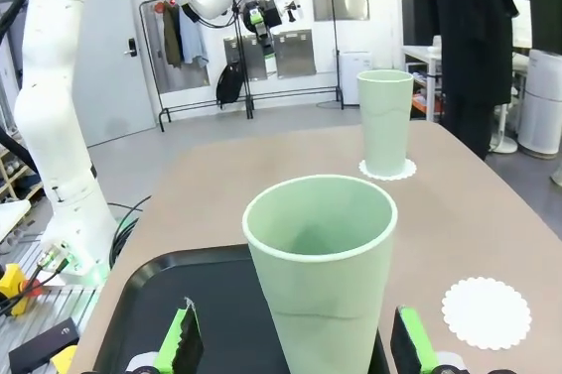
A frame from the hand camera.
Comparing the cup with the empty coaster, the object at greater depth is the empty coaster.
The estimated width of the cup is 7 centimetres.
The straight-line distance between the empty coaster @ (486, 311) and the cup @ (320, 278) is 23 centimetres.
